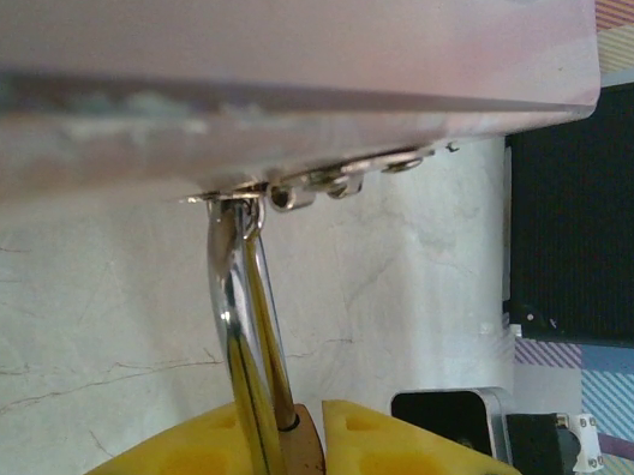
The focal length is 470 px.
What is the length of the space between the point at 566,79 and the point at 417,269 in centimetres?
21.3

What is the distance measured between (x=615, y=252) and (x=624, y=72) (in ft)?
1.02

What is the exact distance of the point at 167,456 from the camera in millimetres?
68

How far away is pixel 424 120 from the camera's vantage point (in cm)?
7.1

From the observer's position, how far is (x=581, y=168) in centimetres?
55.7

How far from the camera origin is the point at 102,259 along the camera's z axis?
4.61 inches

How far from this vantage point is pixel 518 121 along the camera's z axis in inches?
3.79

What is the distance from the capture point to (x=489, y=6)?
84 millimetres

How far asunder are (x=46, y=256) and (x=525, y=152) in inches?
23.52

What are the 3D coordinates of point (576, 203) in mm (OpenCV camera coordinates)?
(296, -39, 551)

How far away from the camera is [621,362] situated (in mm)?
620

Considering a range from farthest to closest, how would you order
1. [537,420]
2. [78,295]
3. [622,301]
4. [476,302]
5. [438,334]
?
[622,301]
[476,302]
[438,334]
[537,420]
[78,295]

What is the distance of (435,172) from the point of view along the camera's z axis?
1.181ft

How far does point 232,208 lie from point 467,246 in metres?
0.40

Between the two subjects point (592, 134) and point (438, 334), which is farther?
point (592, 134)

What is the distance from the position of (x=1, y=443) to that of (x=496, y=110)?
0.391 feet

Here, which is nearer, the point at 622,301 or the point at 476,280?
the point at 476,280

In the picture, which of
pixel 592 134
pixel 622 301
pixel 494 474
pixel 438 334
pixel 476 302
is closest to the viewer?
pixel 494 474

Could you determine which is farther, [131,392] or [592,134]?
[592,134]

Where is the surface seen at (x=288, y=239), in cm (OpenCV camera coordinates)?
(-1.1, 0.1, 18.9)

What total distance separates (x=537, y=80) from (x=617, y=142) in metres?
0.54

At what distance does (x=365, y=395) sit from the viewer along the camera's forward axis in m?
0.25

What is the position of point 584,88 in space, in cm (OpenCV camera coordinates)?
(6.9, -3.9, 12.5)
